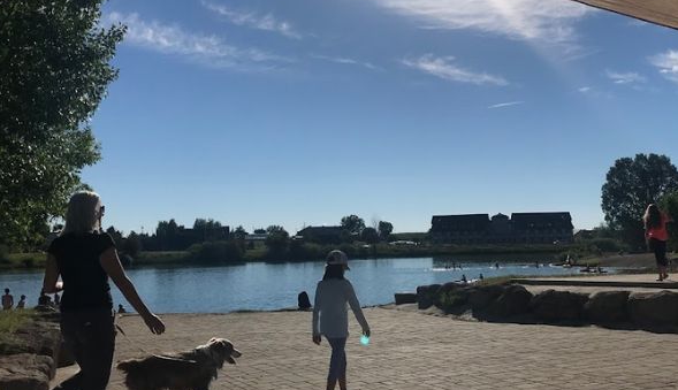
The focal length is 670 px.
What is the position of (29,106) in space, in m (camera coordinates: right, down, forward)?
(-6.81, -1.96, 15.06)

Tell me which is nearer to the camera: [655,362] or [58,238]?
[58,238]

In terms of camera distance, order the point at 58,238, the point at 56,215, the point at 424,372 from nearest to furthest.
the point at 58,238, the point at 424,372, the point at 56,215

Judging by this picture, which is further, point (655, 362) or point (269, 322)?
point (269, 322)

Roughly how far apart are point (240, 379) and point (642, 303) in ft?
25.1

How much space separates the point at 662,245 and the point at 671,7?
13.0 m

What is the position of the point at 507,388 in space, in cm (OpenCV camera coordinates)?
(186, 214, 744)

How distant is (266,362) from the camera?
33.2 ft

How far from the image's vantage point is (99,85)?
18.2 metres

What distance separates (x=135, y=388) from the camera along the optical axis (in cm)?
621

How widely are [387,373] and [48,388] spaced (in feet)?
13.0

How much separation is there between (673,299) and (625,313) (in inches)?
40.8

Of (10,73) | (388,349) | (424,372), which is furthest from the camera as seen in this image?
(10,73)

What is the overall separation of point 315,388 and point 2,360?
3364 millimetres

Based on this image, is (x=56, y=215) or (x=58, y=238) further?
(x=56, y=215)

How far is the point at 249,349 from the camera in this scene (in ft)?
38.8

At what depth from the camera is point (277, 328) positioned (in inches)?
607

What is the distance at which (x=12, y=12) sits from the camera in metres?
14.4

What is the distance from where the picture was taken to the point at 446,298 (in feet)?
56.8

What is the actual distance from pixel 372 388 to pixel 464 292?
31.0ft

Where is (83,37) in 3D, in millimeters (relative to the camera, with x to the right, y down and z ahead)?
(-6321, -3913, 16846)

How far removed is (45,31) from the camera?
1554 cm

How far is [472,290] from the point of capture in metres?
16.5
